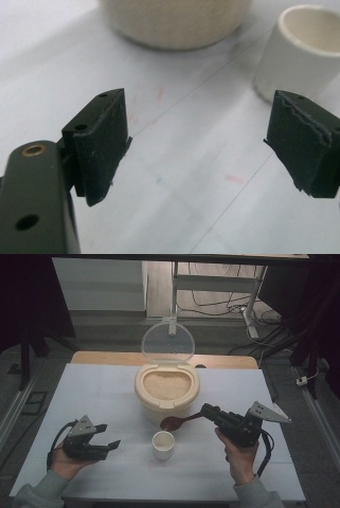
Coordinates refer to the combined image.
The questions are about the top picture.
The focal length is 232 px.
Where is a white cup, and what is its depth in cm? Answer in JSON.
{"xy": [308, 53], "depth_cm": 16.2}
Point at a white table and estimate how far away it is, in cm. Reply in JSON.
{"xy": [37, 63], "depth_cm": 23.1}
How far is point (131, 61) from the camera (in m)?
0.241
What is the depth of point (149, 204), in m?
0.166
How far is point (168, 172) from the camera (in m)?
0.180
